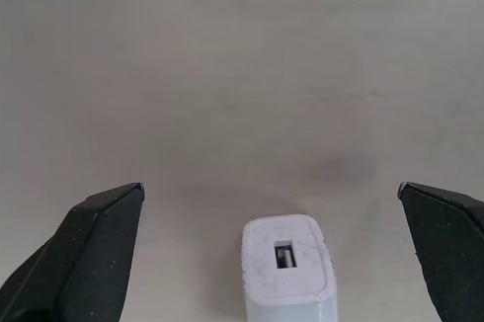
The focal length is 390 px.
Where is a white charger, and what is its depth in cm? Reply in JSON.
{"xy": [288, 298], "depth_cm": 9.0}
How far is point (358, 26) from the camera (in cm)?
8.8
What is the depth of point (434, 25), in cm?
8.9
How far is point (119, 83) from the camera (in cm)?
9.5
